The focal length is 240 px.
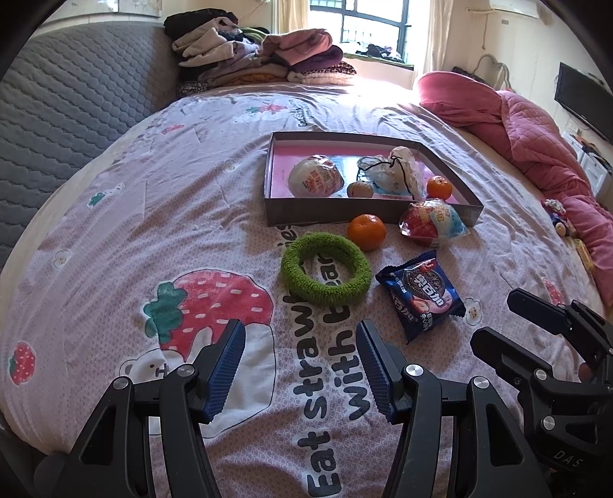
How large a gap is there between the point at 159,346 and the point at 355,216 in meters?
0.23

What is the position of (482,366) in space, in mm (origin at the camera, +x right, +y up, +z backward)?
(162, -93, -151)

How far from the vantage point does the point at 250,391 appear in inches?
5.69

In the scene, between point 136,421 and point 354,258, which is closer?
point 136,421

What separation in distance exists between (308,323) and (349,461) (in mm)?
110

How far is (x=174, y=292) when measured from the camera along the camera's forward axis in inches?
7.39

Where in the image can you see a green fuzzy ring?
[325,274]

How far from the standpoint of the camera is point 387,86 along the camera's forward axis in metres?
1.07

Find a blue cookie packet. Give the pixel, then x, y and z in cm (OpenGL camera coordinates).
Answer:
(421, 297), at (9.5, -2.8, -17.2)

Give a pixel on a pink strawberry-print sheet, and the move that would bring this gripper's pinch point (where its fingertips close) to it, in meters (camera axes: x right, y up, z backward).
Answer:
[153,215], offset (-0.193, 0.097, -0.128)

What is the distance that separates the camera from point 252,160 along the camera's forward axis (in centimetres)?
35.4

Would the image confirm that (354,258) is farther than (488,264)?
No

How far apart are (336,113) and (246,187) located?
0.43m

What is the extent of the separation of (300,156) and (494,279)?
0.34 meters

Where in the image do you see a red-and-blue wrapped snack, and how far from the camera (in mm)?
(430, 223), 213 mm

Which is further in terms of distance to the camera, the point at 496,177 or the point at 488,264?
the point at 496,177

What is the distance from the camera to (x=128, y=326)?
0.16 meters

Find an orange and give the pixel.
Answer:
(439, 188)

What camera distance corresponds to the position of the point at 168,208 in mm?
268

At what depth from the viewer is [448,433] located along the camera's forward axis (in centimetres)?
11.7

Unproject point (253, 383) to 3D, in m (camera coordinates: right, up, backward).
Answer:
(-0.035, -0.085, -0.149)

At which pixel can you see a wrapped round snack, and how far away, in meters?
(313, 177), 0.250 meters

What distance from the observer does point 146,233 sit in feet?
0.79
